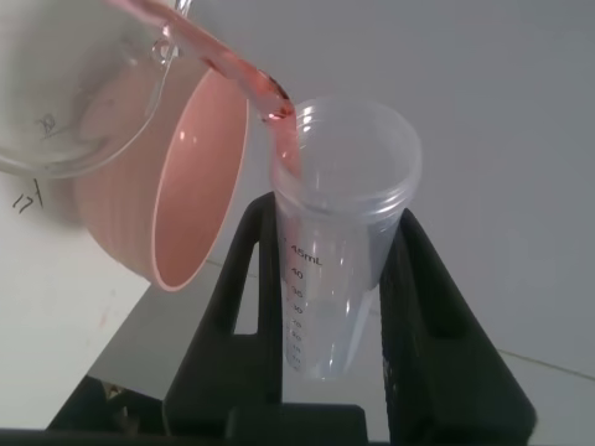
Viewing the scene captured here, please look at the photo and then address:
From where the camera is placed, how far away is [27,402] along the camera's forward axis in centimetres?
25.4

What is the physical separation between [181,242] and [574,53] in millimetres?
299

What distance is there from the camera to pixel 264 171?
0.377 meters

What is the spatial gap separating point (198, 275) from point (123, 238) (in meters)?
0.289

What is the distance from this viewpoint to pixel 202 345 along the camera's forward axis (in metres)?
0.078

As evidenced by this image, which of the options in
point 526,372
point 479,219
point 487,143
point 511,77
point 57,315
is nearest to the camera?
point 57,315

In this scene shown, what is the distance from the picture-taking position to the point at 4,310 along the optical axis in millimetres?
210

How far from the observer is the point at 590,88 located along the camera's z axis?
281 mm

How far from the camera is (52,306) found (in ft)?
0.824

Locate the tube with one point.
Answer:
(336, 248)

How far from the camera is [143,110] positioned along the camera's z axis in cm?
19.3

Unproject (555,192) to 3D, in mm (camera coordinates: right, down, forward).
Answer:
(213, -25, 331)

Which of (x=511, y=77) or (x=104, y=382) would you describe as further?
(x=104, y=382)

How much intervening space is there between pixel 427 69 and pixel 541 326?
0.301 meters

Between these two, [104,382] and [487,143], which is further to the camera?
[104,382]

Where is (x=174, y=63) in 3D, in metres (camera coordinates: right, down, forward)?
(-0.065, -0.083, 0.210)

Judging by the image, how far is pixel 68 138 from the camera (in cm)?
21.6

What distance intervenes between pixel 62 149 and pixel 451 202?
0.299 m
